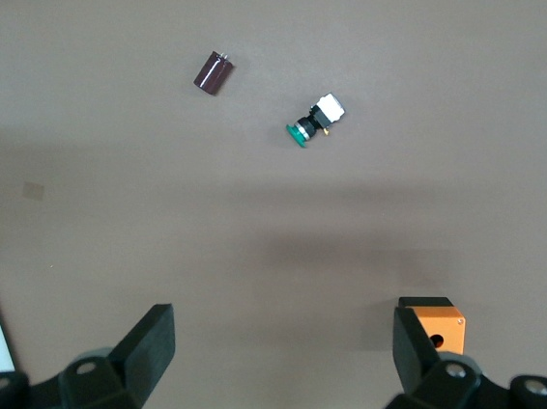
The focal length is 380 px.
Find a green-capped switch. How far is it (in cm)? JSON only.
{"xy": [315, 122], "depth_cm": 50.6}
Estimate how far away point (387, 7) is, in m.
0.505
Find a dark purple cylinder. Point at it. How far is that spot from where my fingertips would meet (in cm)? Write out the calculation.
Where the fingertips would meet: pixel (287, 314), depth ≈ 16.4 cm
Dark purple cylinder: pixel (214, 73), depth ≈ 49.5 cm
Ahead = object depth − fingertip depth = 49.5 − 16.4 = 33.1 cm
Right of the fingertips ≈ -11.9 cm
Down from the fingertips ≈ -20.0 cm
Straight-line distance = √(ahead² + right² + down²) = √(33.1² + (-11.9)² + (-20.0)²) = 40.5 cm
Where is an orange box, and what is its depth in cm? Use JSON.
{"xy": [440, 328], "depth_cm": 50.3}
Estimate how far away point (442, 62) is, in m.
0.516
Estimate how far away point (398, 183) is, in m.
0.541
